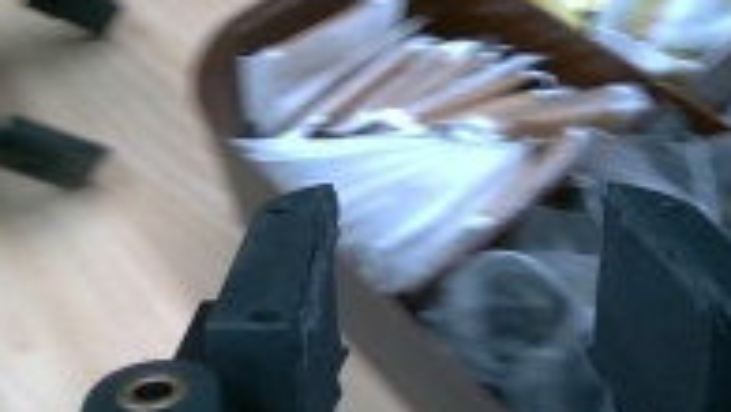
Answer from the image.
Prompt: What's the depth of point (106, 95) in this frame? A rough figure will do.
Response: approximately 37 centimetres

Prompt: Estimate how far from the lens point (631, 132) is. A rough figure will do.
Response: approximately 26 centimetres

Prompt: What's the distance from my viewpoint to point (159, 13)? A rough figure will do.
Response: approximately 40 centimetres

